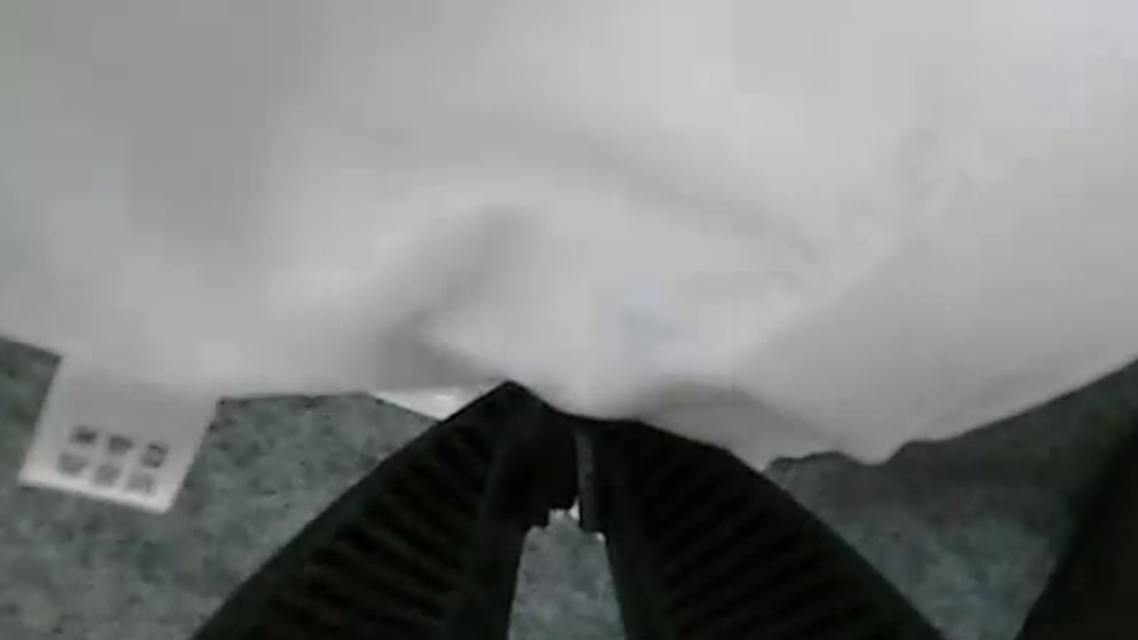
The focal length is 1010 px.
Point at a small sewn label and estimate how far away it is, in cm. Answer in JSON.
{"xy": [116, 450], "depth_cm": 13.5}
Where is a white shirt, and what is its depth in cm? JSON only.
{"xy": [683, 72], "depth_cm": 11.3}
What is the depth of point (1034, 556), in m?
0.126
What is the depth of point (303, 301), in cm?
12.3
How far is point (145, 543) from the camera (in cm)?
14.6
